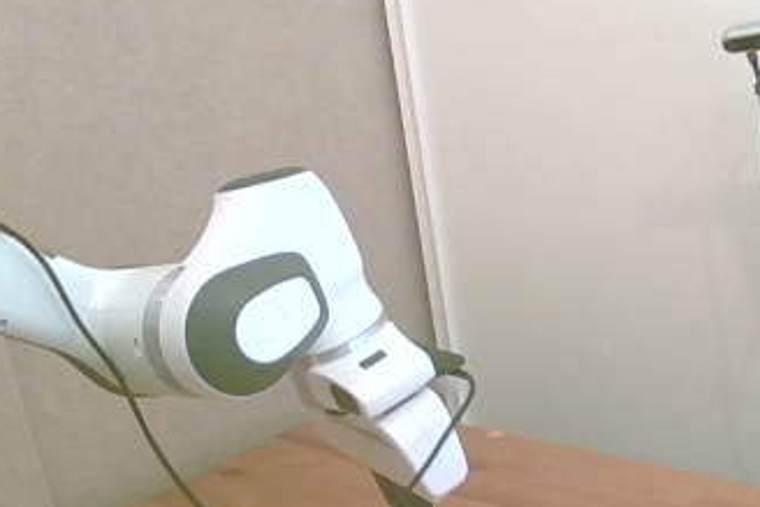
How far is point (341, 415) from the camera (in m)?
0.708
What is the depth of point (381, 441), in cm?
69.7
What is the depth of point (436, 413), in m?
0.663
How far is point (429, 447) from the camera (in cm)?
65.8
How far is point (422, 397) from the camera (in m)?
0.666
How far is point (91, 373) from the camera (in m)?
0.662
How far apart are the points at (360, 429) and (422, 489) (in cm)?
8.7
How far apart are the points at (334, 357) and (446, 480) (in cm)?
12.1
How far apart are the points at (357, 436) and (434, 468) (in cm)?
10.0
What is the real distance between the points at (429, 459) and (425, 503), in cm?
11.6
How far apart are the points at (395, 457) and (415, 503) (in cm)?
8.4
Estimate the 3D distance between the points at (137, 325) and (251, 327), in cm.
8.4
